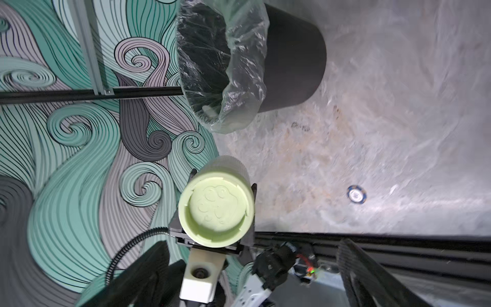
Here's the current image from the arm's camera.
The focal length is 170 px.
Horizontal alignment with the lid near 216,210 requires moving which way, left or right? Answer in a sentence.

Relative to my fingers, the lid near 216,210 is on my left.

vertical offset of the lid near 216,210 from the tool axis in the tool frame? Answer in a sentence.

The TCP, moving up or down in gripper coordinates to center on the lid near 216,210, needs to go 0.049 m down.

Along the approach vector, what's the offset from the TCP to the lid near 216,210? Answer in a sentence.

Along where the gripper points, the separation between its tips and the lid near 216,210 is 0.078 m.

